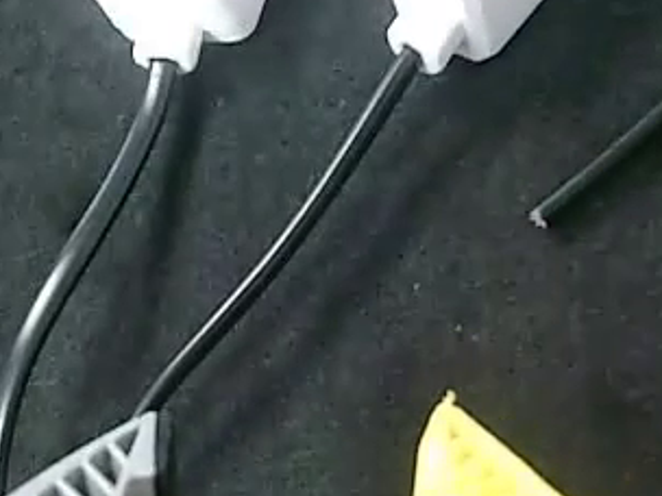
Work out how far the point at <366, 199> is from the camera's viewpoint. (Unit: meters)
about 0.170 meters
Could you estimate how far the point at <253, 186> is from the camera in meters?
about 0.176 meters
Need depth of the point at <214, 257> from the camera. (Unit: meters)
about 0.174 meters
